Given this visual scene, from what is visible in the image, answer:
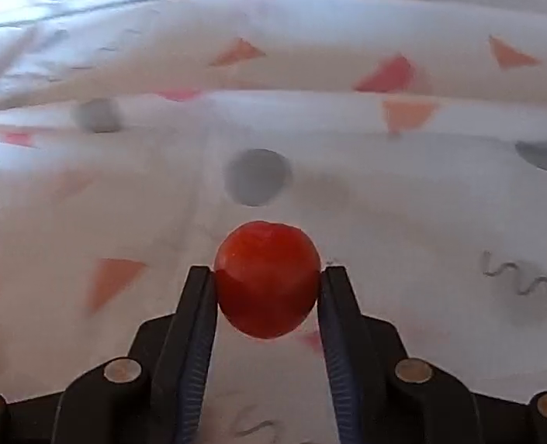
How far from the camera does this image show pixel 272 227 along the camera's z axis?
0.415 ft

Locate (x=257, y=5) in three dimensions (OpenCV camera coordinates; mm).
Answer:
(-10, -136, 279)

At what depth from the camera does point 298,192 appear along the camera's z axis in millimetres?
217

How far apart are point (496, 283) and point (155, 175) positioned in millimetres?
168

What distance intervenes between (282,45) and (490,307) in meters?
0.188

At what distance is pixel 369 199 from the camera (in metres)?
0.210

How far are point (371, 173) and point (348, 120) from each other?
27 mm

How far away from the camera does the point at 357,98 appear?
212 millimetres

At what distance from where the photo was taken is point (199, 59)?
0.907ft

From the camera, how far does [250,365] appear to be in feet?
0.600

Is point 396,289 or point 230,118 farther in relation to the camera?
point 230,118

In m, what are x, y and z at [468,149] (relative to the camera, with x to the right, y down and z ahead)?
(0.090, -0.031, 0.206)

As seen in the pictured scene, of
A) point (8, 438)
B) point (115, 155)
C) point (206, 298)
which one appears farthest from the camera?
point (115, 155)

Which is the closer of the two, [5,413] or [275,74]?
[5,413]

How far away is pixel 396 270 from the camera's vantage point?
19.3cm

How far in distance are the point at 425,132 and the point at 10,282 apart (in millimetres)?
214

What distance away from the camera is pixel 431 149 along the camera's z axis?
20.9cm

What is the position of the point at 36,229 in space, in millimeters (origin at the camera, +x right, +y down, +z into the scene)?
(-124, 7, 229)

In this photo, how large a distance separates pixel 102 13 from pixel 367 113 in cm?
22.6

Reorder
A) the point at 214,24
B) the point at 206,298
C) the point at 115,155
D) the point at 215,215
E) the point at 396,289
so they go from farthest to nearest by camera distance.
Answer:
1. the point at 214,24
2. the point at 115,155
3. the point at 215,215
4. the point at 396,289
5. the point at 206,298

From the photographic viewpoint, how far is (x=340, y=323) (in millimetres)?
95

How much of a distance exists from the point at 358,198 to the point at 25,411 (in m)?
0.168

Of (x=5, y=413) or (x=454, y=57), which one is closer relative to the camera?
(x=5, y=413)
